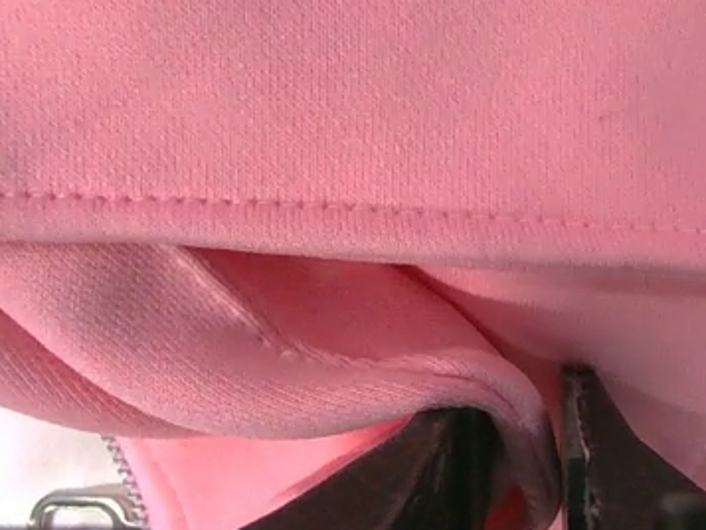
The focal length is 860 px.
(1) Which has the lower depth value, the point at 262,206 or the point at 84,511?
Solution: The point at 262,206.
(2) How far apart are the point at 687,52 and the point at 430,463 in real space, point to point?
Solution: 0.061 m.
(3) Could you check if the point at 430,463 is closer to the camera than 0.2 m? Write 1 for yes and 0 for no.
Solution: 1
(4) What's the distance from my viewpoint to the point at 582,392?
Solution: 0.123 m.
